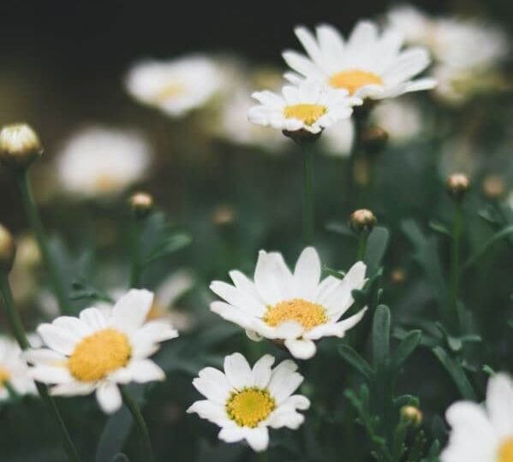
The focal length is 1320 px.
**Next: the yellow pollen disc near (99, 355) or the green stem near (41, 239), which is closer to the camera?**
The yellow pollen disc.

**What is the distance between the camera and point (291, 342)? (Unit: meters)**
0.294 meters.

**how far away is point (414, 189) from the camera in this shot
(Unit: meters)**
0.434 meters.

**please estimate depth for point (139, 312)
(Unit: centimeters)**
30.2 centimeters.

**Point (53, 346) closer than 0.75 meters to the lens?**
Yes.

